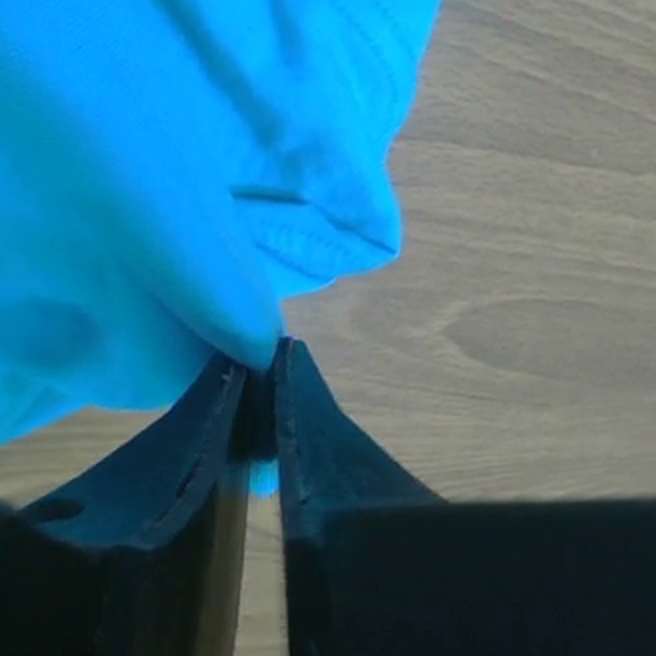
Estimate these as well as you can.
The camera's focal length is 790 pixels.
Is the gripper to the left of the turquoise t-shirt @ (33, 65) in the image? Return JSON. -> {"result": false}
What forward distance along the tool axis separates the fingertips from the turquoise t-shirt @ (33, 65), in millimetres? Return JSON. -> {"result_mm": 37}
